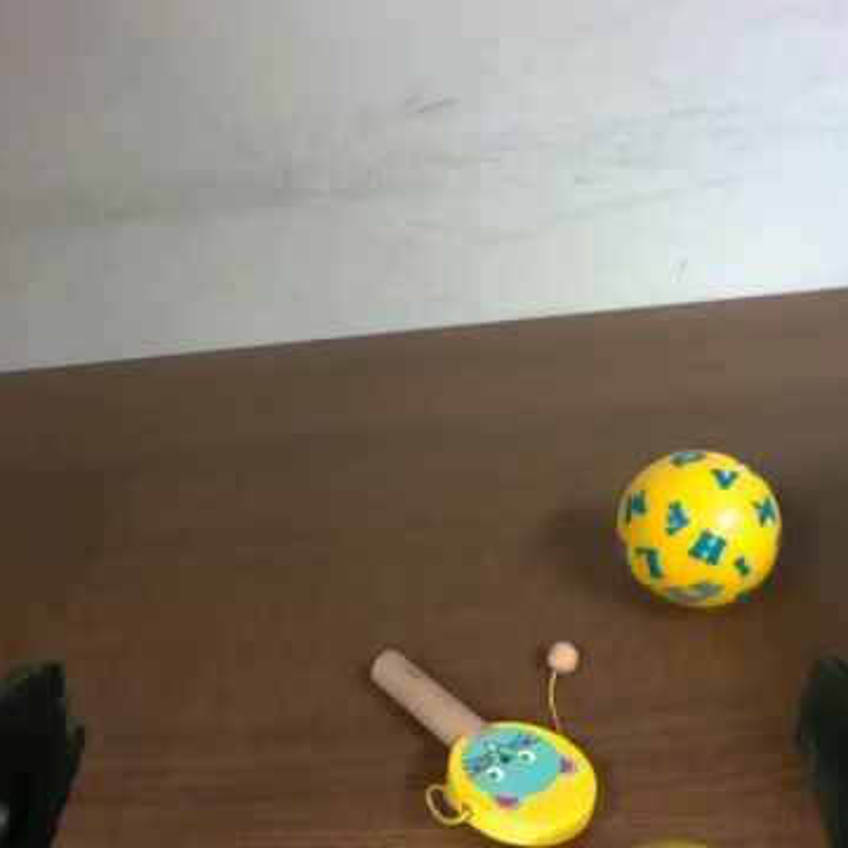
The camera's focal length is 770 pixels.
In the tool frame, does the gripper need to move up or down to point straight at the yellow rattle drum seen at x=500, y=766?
Down
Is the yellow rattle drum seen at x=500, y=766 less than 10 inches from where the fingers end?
Yes
